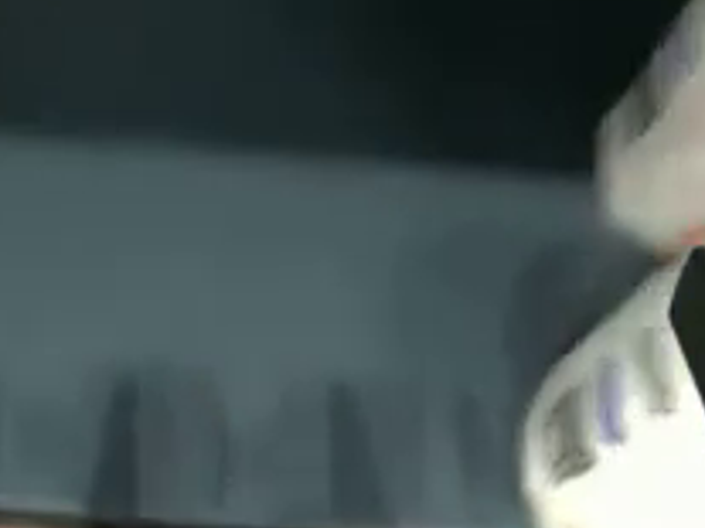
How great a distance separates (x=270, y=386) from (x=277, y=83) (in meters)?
0.114

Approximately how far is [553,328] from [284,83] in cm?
12.5

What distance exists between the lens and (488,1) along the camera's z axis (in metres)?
0.434

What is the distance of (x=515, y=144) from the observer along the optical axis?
16.09 inches

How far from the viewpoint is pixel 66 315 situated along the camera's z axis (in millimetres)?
350

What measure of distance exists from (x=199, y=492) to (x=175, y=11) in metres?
0.178

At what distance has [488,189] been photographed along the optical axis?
0.399 m

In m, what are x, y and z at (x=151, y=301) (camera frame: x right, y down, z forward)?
(-0.064, 0.012, 0.357)

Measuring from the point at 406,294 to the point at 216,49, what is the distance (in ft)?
0.368

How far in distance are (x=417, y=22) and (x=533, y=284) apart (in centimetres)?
10.8

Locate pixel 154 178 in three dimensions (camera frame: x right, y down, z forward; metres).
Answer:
(-0.067, -0.028, 0.378)

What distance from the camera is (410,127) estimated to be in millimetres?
404

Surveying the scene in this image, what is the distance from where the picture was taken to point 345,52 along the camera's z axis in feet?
1.356

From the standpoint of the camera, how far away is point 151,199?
374 mm

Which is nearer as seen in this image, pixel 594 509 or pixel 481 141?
pixel 594 509

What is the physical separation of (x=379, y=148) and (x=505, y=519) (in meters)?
0.132

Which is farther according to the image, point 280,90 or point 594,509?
point 280,90

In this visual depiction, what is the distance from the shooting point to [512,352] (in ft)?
1.225

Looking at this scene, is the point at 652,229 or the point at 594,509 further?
the point at 652,229

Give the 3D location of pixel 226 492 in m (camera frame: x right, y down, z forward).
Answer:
(-0.038, 0.069, 0.333)

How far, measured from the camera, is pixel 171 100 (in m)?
0.393
